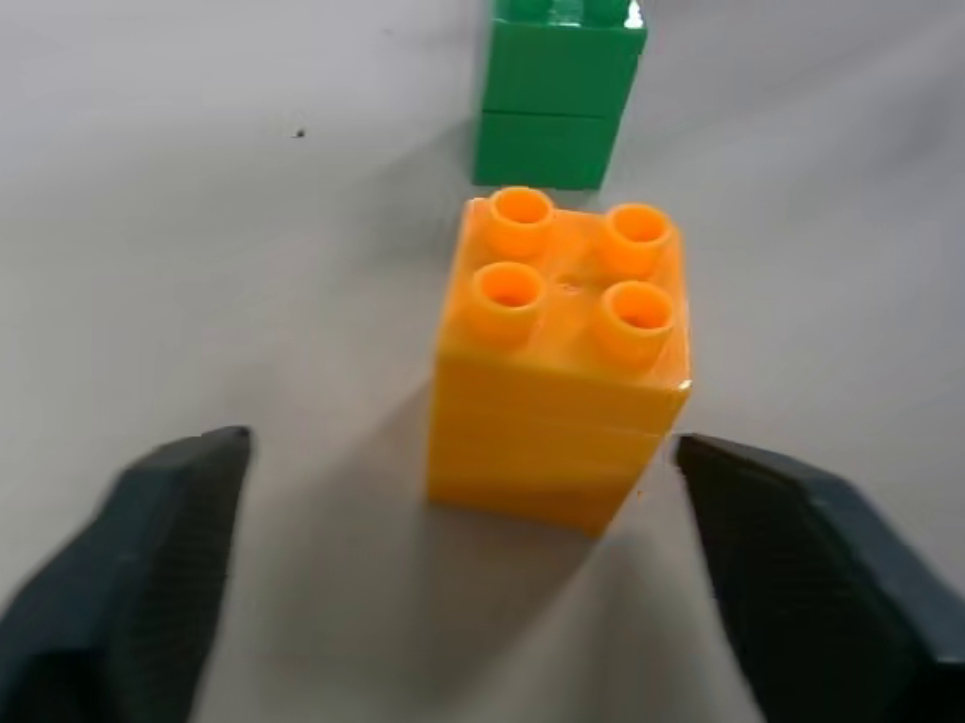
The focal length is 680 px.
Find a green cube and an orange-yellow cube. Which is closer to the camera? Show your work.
Green cube: at (556, 94), depth ≈ 14.1 cm
Orange-yellow cube: at (563, 377), depth ≈ 8.4 cm
Compare the depths: 8.4 < 14.1
Answer: orange-yellow cube
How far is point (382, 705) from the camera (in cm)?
9.0
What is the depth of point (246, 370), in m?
0.123
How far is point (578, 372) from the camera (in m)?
0.083
